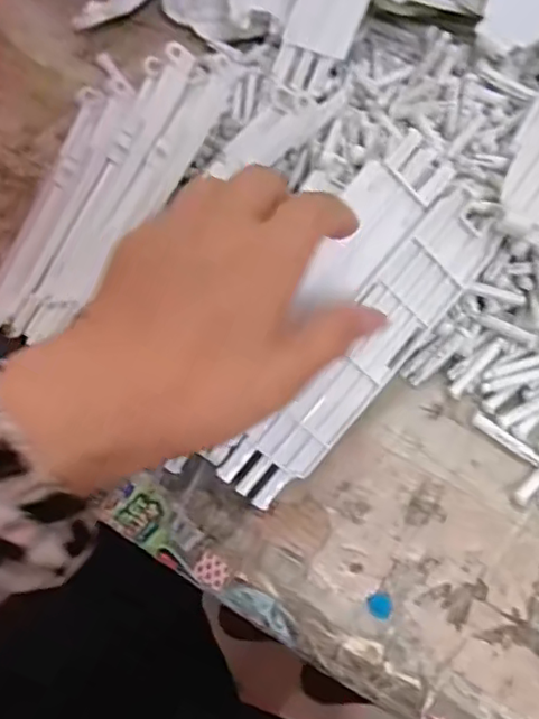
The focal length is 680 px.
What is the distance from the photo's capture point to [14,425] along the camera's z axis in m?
0.220

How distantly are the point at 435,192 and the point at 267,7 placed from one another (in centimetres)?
18.6

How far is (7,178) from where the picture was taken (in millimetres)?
434

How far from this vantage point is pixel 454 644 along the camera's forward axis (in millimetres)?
293

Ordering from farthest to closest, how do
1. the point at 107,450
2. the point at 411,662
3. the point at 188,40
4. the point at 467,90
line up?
1. the point at 188,40
2. the point at 467,90
3. the point at 411,662
4. the point at 107,450

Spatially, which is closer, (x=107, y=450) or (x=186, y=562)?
(x=107, y=450)

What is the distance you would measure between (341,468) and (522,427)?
95 mm

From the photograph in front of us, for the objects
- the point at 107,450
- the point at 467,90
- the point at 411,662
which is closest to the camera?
the point at 107,450

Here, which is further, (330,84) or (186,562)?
(330,84)

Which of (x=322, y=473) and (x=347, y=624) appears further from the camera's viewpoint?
(x=322, y=473)

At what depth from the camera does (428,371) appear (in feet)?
1.140

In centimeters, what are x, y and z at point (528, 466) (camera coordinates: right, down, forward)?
(12.9, 5.3, 32.3)

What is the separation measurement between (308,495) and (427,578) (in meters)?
0.070

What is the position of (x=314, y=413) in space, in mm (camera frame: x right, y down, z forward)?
(22, 27, 329)

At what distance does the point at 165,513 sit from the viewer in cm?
33.3

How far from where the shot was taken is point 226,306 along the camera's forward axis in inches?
9.19

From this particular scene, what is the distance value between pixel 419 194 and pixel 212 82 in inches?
5.40

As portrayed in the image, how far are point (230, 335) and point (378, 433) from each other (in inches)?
5.27

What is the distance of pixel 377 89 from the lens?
0.393 meters

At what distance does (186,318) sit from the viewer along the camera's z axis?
224mm

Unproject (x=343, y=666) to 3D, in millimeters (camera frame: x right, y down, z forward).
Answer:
(33, 141, 297)

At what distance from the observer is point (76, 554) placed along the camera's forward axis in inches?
10.23
